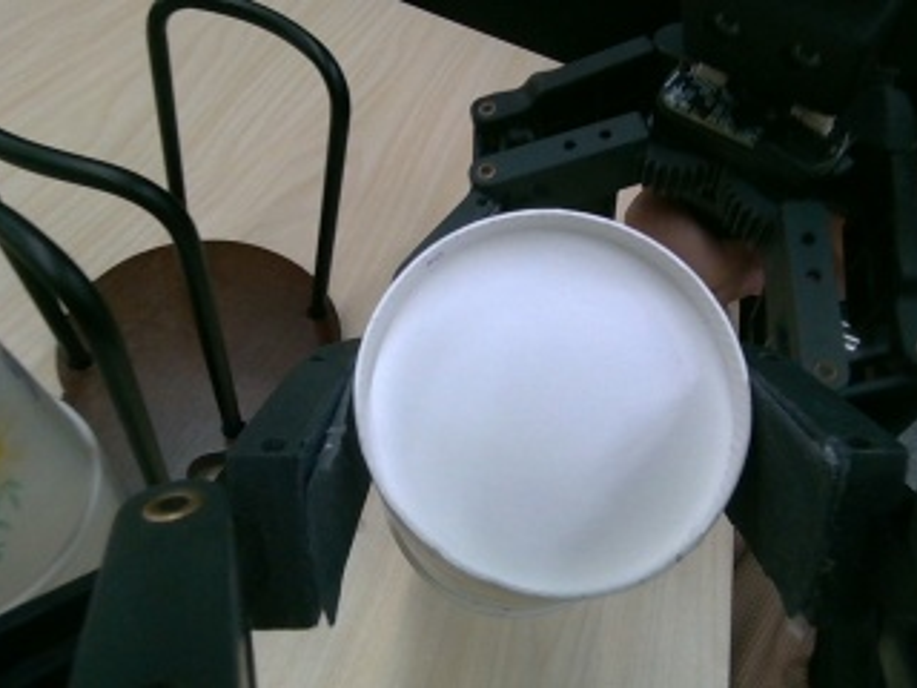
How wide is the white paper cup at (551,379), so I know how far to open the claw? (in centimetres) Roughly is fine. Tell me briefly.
5 centimeters
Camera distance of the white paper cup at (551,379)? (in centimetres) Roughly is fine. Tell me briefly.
Estimated at 8 centimeters.
